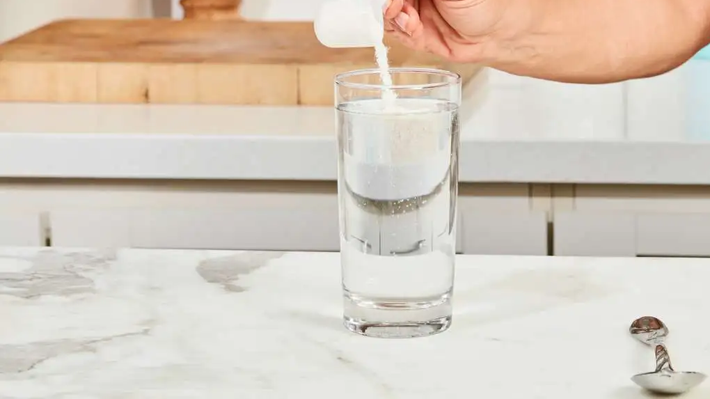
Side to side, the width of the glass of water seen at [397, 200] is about 0.064 m.
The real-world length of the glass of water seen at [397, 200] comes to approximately 0.147 m.
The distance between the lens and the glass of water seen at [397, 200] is 1.130 m.
